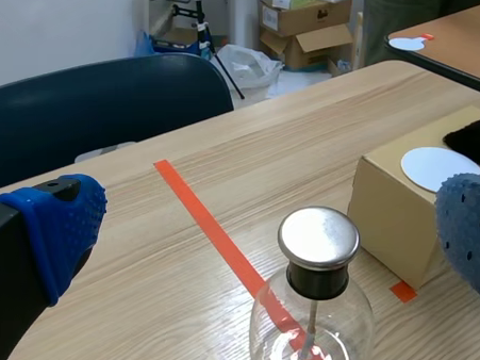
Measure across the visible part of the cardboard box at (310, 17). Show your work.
Physical size: about 49.4 cm
Endpoints: (260, 19), (349, 17)
Apparent size = sqrt((349 - 260)^2 + (19 - 17)^2) = 89 px
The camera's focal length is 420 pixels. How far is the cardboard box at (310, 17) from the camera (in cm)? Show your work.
Depth = focal length * physical size / apparent size = 420 * 49.4 / 89 = 233.1 cm
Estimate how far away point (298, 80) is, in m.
2.317
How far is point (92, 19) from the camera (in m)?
1.669
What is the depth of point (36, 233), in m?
0.085
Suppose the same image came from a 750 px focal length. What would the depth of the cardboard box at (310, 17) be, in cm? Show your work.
Depth = focal length * physical size / apparent size = 750 * 49.4 / 89 = 416.3 cm
